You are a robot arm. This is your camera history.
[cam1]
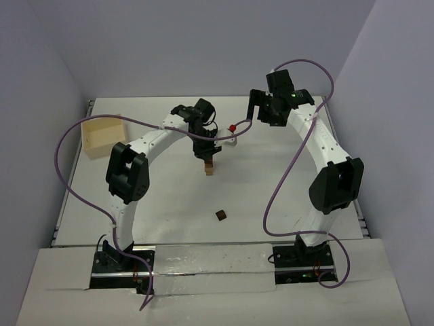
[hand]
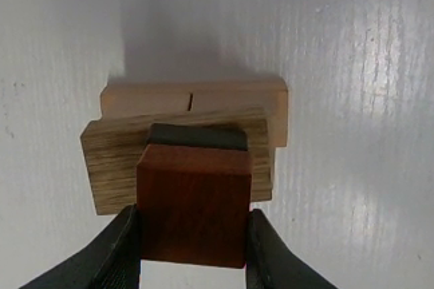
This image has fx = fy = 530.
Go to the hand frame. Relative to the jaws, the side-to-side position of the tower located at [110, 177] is 3cm to the left.
